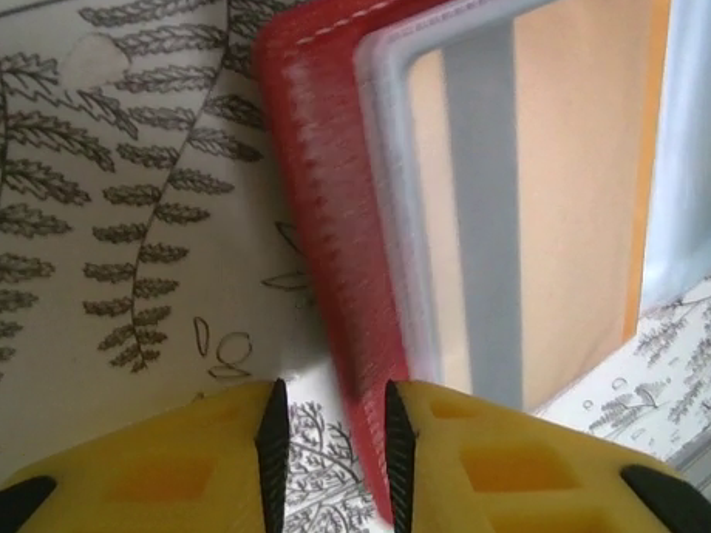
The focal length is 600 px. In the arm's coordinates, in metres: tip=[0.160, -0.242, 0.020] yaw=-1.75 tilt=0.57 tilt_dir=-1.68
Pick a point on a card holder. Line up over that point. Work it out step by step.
Card holder: at (319, 215)
Where the gripper would land: (320, 385)
Offset right in the picture ≈ -0.001 m
Offset up in the picture ≈ 0.031 m
Picture right, in the arm's axes = (cos(yaw), sin(yaw)) = (cos(-1.75), sin(-1.75)) = (-0.178, -0.984)
Picture up, in the arm's axes = (-sin(yaw), cos(yaw)) = (0.984, -0.178)
Move = offset right · picture right + offset up · picture up = -0.001 · (-0.178, -0.984) + 0.031 · (0.984, -0.178) = (0.031, -0.005) m
Target = tip + move = (0.160, -0.242) + (0.031, -0.005) = (0.191, -0.247) m
Distance to move = √(0.031² + (-0.005)²) = 0.031 m
Lined up before the move (within 0.02 m)? 0.031 ≥ 0.02, so no
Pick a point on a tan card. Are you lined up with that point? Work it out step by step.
Tan card: at (585, 169)
Where the gripper would land: (320, 385)
Offset right in the picture ≈ 0.052 m
Offset up in the picture ≈ 0.028 m
Picture right, in the arm's axes = (cos(yaw), sin(yaw)) = (cos(-1.75), sin(-1.75)) = (-0.178, -0.984)
Picture up, in the arm's axes = (-sin(yaw), cos(yaw)) = (0.984, -0.178)
Move = offset right · picture right + offset up · picture up = 0.052 · (-0.178, -0.984) + 0.028 · (0.984, -0.178) = (0.018, -0.056) m
Target = tip + move = (0.160, -0.242) + (0.018, -0.056) = (0.178, -0.298) m
Distance to move = √(0.018² + (-0.056)²) = 0.059 m
Lined up (within 0.02 m)? 0.059 ≥ 0.02, so no
